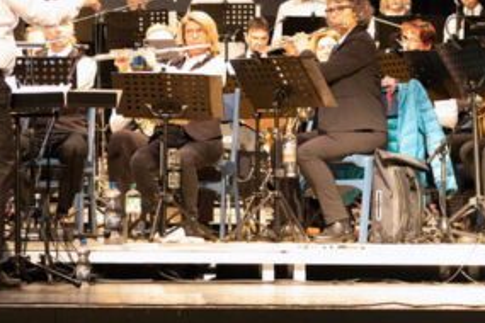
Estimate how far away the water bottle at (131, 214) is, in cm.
825.0
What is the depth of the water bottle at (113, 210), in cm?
693.4
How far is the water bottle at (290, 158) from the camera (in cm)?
789.5
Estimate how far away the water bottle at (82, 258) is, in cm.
566.0
